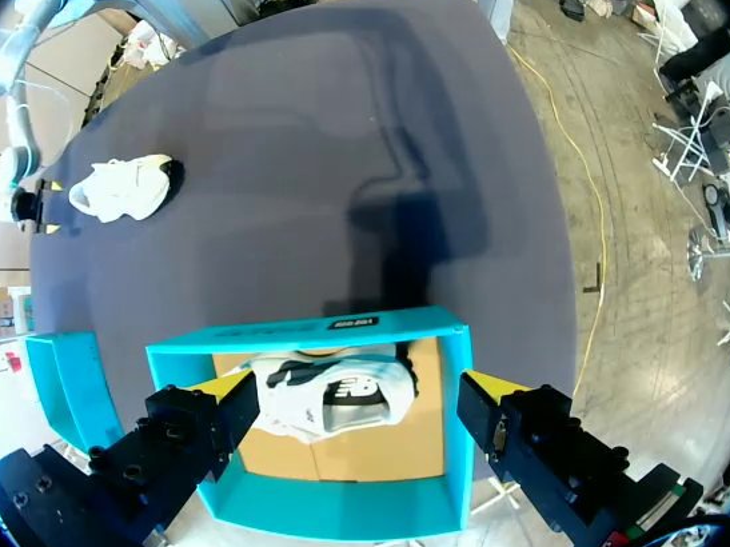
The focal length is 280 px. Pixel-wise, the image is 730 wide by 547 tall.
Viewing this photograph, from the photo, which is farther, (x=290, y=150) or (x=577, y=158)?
(x=577, y=158)

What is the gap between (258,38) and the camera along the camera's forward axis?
40.0cm

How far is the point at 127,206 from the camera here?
0.373 meters

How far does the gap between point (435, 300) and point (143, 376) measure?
58.7cm

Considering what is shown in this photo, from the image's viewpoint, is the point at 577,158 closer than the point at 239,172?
No

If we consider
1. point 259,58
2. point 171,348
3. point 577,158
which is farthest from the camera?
point 577,158

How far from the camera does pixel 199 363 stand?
0.367 metres

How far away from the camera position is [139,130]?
1.396 feet

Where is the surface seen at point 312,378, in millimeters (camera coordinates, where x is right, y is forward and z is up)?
(-59, 303, -120)

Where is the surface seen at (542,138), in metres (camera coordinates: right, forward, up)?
(0.296, 0.361, 0.223)

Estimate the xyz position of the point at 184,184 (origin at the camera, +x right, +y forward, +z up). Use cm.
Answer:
(-32.0, 41.1, 15.7)

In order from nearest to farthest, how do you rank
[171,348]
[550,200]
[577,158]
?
1. [171,348]
2. [550,200]
3. [577,158]

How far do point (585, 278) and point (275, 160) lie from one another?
4.649 feet

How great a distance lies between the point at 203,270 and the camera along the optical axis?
16.01 inches

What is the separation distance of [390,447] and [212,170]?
0.536m

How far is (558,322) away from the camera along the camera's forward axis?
0.361 metres

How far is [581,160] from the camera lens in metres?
1.070

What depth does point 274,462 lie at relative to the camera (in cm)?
39.2

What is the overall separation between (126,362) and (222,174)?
1.514 ft

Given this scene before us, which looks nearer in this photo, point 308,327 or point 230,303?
point 308,327

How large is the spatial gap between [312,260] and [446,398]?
0.272 metres

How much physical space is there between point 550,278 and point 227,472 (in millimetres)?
617

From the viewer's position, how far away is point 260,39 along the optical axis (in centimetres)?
39.9
